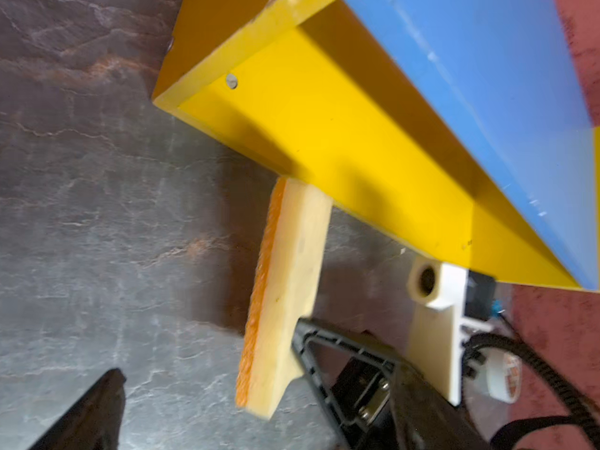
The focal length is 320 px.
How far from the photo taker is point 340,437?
0.711 ft

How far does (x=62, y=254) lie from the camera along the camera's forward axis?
0.488 ft

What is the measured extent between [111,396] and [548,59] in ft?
1.13

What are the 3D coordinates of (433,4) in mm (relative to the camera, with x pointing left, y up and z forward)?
(-48, 76, 120)

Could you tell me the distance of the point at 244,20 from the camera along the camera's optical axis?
11.5 centimetres

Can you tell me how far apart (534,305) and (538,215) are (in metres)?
0.62

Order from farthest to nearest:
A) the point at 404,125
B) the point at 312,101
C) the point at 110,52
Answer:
the point at 404,125 → the point at 312,101 → the point at 110,52

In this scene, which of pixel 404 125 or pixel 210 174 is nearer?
pixel 210 174

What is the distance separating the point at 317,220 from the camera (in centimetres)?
21.1

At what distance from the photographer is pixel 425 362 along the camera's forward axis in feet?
0.82

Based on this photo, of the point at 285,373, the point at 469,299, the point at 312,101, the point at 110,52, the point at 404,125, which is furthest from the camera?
the point at 404,125

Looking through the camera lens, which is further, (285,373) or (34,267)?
(285,373)

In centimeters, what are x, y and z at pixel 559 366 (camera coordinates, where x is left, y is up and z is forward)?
(-48.5, -24.7, 70.4)

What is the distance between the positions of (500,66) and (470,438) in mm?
170

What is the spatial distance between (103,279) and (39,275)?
2.9cm

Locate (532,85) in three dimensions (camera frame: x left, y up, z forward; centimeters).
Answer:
(-15.0, 8.7, 22.8)

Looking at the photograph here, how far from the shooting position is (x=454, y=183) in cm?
48.7

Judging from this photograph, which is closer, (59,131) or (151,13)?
(59,131)

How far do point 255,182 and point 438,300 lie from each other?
15.0 cm

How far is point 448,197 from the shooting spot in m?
0.47

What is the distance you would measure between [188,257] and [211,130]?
0.260 ft

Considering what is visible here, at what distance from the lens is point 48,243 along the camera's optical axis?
144 millimetres

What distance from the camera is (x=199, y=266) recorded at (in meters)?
0.20
